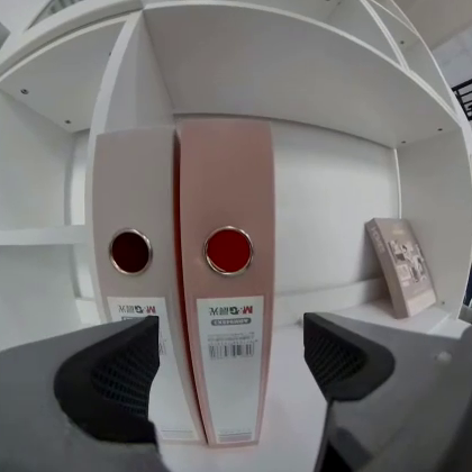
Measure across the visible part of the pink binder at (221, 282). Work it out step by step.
True size ≈ 5.8 cm
Opposite edges: (183, 283), (273, 281)
Apparent size = √((273 − 183)² + (283 − 281)²) = 90 px
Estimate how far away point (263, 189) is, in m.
0.10
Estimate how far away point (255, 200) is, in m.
0.10
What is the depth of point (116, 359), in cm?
4.1
